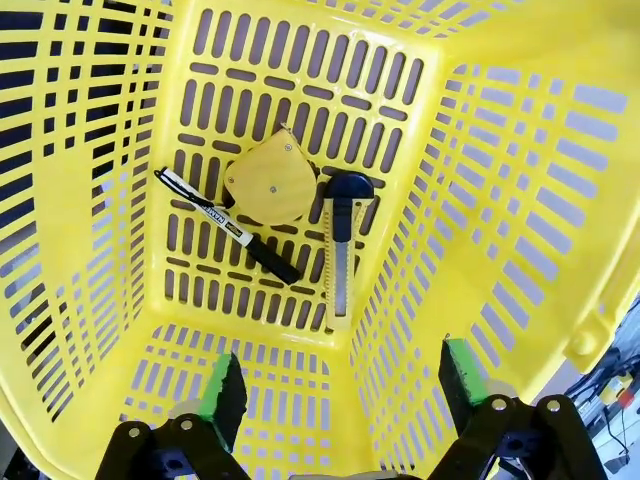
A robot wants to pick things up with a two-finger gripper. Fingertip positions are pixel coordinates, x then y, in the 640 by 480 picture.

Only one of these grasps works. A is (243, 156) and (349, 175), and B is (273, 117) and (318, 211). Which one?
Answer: B

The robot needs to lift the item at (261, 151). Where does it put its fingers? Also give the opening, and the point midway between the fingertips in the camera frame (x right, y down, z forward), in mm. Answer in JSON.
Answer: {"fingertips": [[231, 205], [322, 150]], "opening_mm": 80, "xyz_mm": [-32, -47, 258]}

